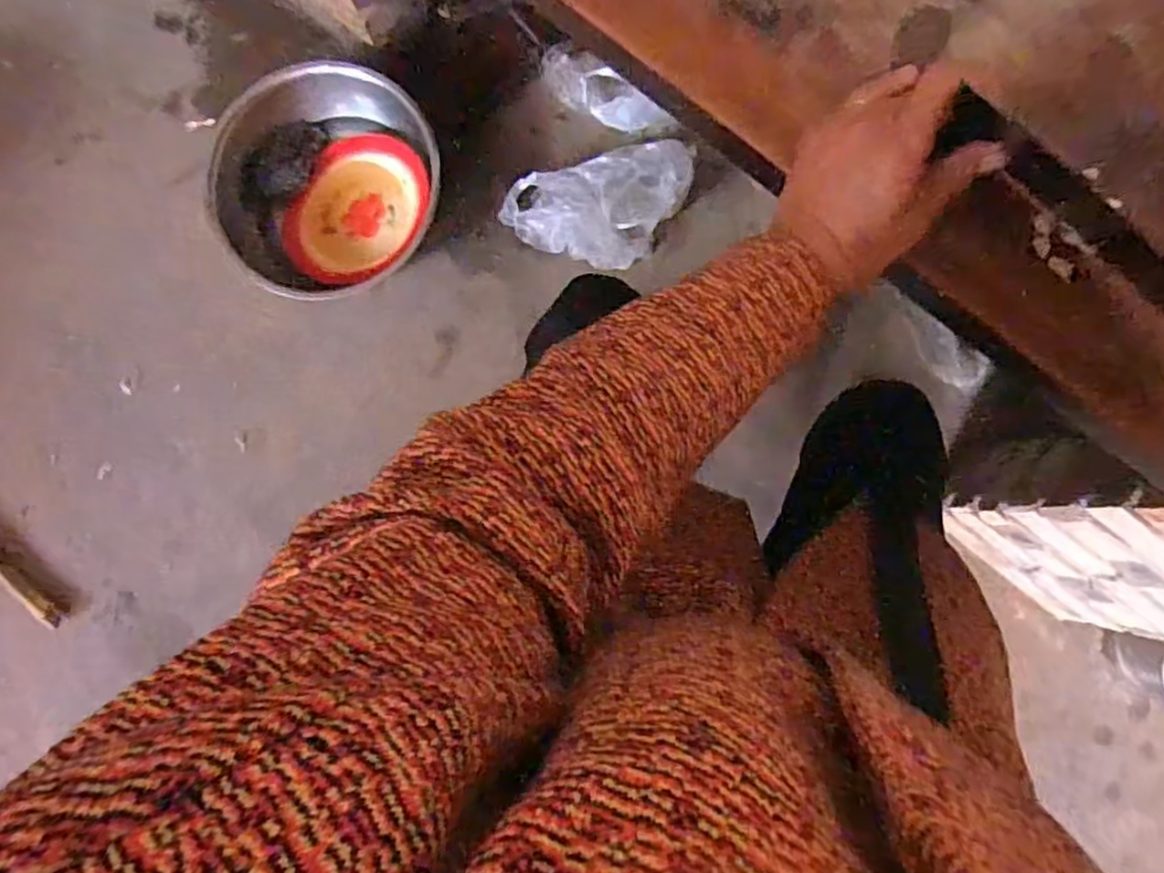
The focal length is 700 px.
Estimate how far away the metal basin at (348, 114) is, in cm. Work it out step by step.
Endpoints: (319, 60), (319, 301)
Physical size ~ 34.5 cm
Apparent size = 301 - 60 = 241 px
Distance from the camera = focal length * physical size / apparent size = 700 * 34.5 / 241 = 100.2 cm
